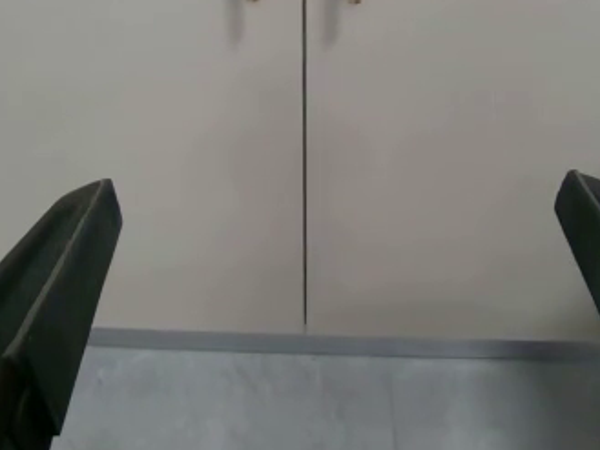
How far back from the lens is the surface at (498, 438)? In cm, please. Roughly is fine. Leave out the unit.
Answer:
77
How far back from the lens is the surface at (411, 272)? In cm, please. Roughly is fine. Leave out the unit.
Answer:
68
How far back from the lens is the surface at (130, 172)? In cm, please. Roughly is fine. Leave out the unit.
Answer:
61
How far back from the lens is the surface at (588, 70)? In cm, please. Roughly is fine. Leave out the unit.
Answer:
51
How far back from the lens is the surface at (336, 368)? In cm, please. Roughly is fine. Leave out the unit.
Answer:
86
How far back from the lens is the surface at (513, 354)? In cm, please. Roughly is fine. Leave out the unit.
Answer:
85
